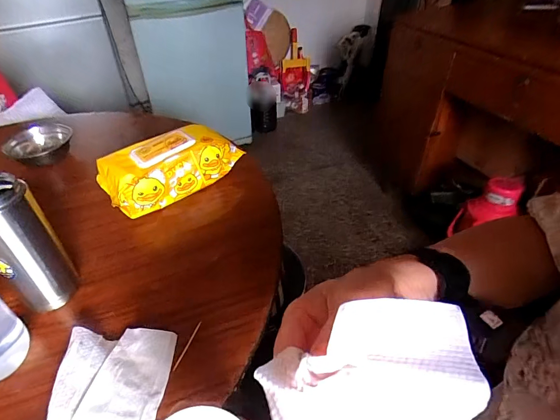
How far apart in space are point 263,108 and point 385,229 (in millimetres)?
1201

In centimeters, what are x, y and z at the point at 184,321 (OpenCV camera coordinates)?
(-10.8, 12.4, 37.6)

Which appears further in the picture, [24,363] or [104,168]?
[104,168]

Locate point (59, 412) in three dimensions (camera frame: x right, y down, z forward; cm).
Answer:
(-19.8, 18.2, 29.1)

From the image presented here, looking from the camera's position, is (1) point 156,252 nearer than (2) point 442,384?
No

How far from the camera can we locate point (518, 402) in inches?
13.57

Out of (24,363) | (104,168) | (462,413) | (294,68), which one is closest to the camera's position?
(462,413)

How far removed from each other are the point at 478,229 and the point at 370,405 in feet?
0.806

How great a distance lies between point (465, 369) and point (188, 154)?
1.403 feet

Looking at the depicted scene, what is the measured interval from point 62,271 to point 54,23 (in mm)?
1977

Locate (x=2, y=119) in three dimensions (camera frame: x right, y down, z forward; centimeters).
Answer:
(-79.4, -25.9, 93.6)

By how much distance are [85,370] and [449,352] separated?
31.4 centimetres

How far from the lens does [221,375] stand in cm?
32.9

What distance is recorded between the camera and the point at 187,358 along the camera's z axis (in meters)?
0.343

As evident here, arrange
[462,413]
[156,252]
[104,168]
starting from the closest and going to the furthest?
1. [462,413]
2. [156,252]
3. [104,168]

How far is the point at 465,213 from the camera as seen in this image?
4.037 feet

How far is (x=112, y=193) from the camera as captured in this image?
49.6 centimetres

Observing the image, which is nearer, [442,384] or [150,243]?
[442,384]

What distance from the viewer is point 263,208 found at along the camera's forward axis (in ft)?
1.751

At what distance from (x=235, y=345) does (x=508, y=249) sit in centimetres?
28.2

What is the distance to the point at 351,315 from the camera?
0.684 feet

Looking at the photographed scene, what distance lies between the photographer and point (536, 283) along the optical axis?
0.358 m

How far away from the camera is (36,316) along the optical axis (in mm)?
383
